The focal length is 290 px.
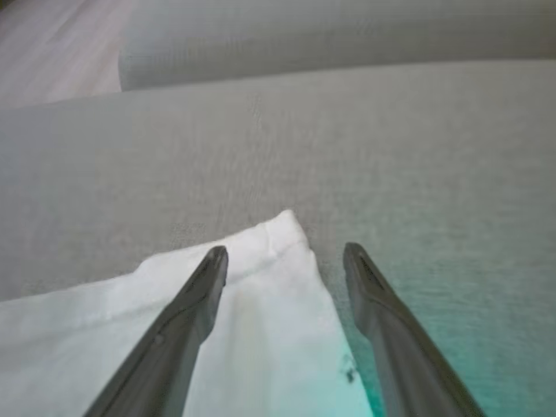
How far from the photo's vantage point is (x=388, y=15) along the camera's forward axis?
31.9 cm

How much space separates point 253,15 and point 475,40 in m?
0.250

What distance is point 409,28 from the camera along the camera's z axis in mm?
312

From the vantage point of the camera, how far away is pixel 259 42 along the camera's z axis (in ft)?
1.147

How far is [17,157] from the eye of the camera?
0.236 meters

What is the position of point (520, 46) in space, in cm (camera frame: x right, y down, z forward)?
(25.5, -17.0, 29.9)

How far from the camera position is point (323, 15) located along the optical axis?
1.110ft

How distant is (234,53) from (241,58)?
1.1cm

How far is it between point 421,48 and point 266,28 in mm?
177

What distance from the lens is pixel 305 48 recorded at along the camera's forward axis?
0.336 metres

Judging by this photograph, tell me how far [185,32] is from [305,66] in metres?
0.171

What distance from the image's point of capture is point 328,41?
33.0 centimetres

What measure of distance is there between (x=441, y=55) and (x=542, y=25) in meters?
0.115

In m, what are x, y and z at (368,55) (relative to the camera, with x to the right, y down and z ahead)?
(0.098, -0.165, 0.321)

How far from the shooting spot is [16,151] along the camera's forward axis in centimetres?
24.4

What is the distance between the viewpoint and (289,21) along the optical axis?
1.141 ft

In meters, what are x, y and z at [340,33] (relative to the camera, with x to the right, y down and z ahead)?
(0.069, -0.192, 0.328)
